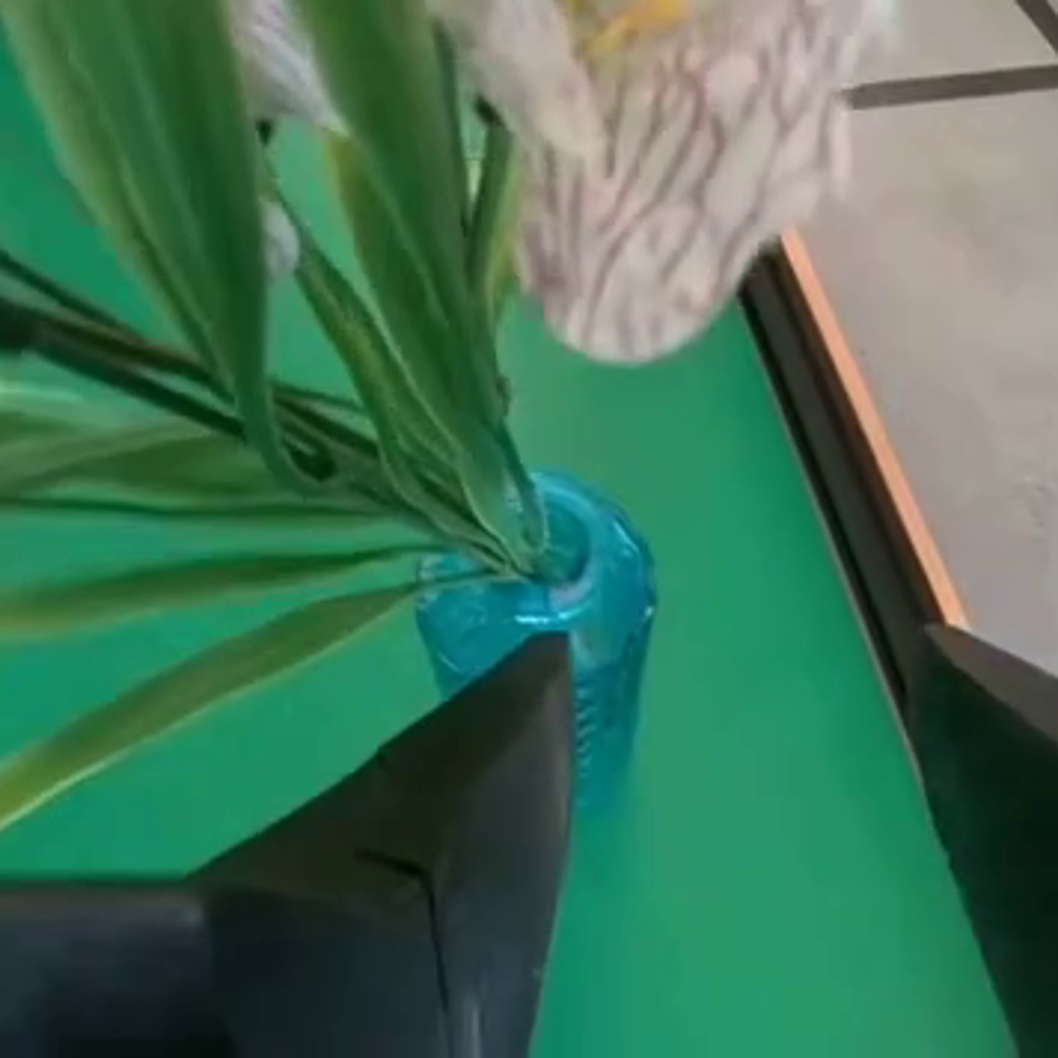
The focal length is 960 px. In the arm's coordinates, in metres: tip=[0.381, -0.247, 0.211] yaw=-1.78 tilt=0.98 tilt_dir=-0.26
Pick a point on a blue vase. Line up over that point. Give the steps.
Blue vase: pixel (589, 601)
Where the gripper would land: (609, 988)
Offset right in the image ≈ -0.013 m
Offset up in the image ≈ 0.050 m
Image right, in the arm's axes = (cos(yaw), sin(yaw)) = (cos(-1.78), sin(-1.78)) = (-0.208, -0.978)
Image up, in the arm's axes = (-sin(yaw), cos(yaw)) = (0.978, -0.208)
Move = offset right * image right + offset up * image up = -0.013 * (-0.208, -0.978) + 0.050 * (0.978, -0.208) = (0.052, 0.002) m
Goal = tip + move = (0.381, -0.247) + (0.052, 0.002) = (0.433, -0.245) m
Length of the move = sqrt(0.052^2 + 0.002^2) = 0.052 m
Lined up already (within 0.02 m)? 0.052 >= 0.02, so no
